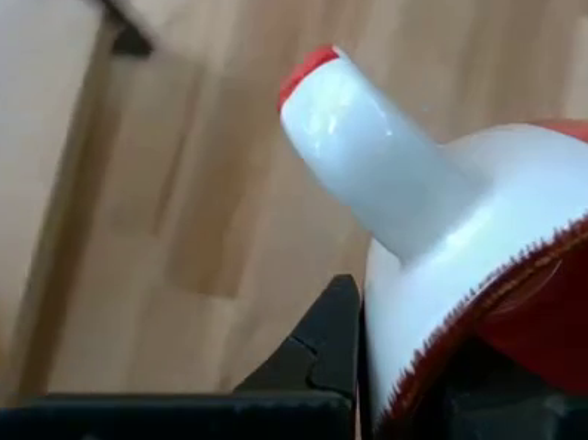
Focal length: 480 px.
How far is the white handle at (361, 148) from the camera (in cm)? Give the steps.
Real span ≈ 3.2 cm
Edge pixels: (290, 81), (449, 230)
Span in pixels = √((449 - 290)² + (230 - 81)²) = 218 px
Distance from the camera = focal length × real span / span in pixels = 480 × 3.2 / 218 = 7.0 cm
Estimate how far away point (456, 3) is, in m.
0.24
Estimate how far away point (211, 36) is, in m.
0.24
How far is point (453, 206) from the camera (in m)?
0.07
